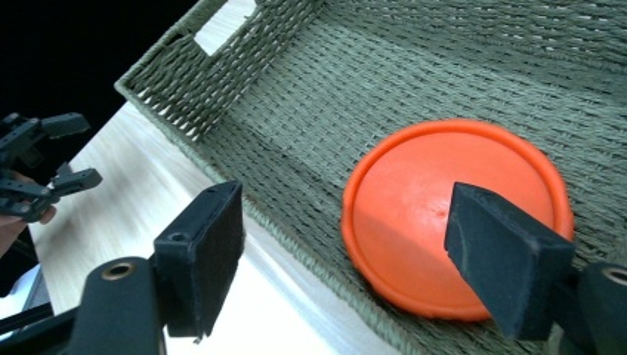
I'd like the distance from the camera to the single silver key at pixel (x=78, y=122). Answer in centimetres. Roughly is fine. I can't tell, because I don't see any single silver key.
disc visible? Yes.
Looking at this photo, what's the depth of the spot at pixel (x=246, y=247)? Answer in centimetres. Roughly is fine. The spot at pixel (x=246, y=247) sits about 31 centimetres away.
